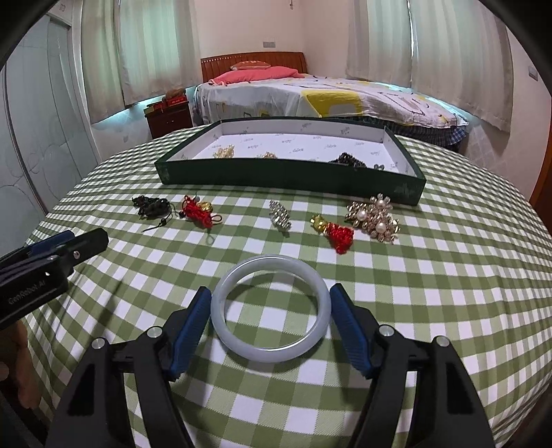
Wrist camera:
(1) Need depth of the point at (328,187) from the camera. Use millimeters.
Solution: It's about 208 mm away.
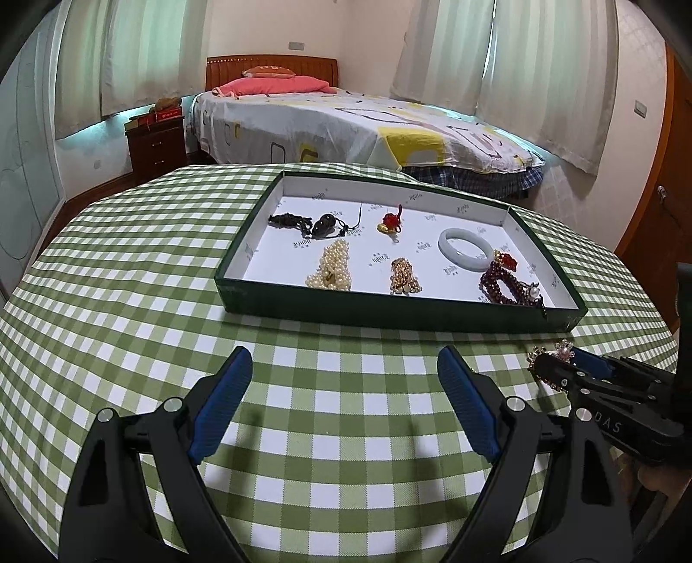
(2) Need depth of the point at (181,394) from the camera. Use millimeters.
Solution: It's about 130 mm away.
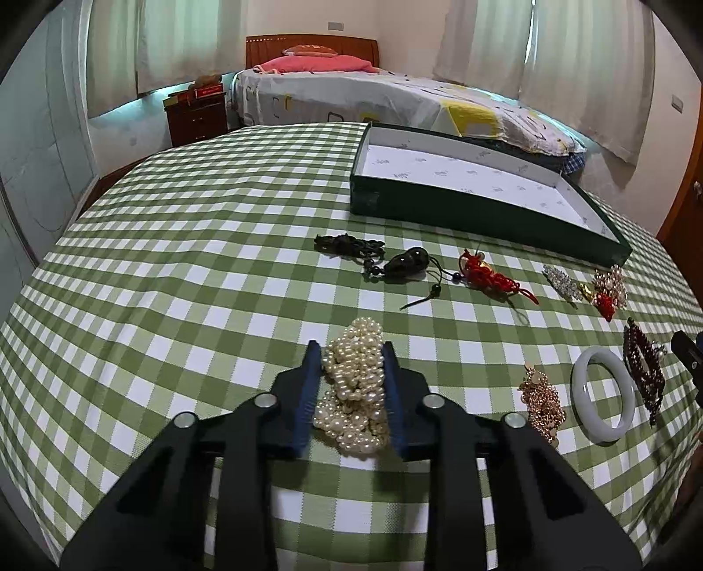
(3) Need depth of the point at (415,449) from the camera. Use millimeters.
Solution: It's about 63 mm away.
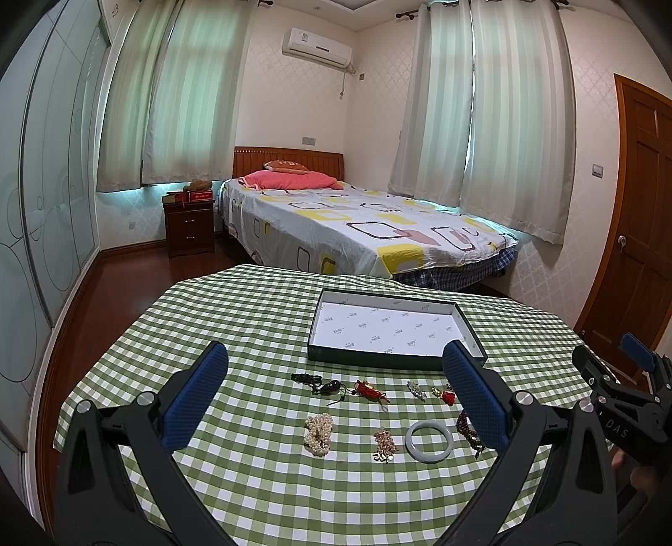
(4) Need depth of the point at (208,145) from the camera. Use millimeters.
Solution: It's about 1983 mm away.
